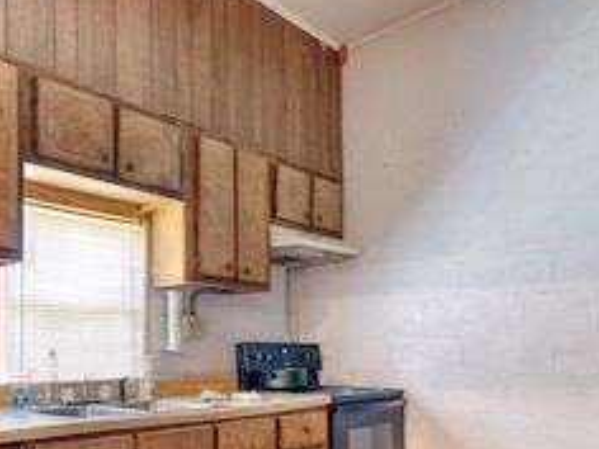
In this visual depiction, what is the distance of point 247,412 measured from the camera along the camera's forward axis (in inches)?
99.1

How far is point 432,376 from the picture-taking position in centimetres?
360

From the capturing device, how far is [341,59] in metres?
4.42

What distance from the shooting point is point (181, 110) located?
10.2 ft

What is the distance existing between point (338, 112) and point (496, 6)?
3.30 ft

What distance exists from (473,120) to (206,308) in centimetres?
180

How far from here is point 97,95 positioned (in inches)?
102

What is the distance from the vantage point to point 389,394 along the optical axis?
3514mm

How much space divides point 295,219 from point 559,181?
1320mm

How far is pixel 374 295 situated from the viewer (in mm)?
3887

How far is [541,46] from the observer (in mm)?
3701

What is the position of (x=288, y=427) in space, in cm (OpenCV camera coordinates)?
(-7, 97, 276)

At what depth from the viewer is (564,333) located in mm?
3310

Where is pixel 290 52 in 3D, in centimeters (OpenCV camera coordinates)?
(-13, -99, 400)

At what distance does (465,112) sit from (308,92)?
0.92 metres

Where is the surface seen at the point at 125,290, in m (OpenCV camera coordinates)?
(-0.91, 0.34, 2.96)

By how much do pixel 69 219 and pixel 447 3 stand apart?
255cm

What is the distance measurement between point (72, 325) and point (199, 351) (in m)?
0.84
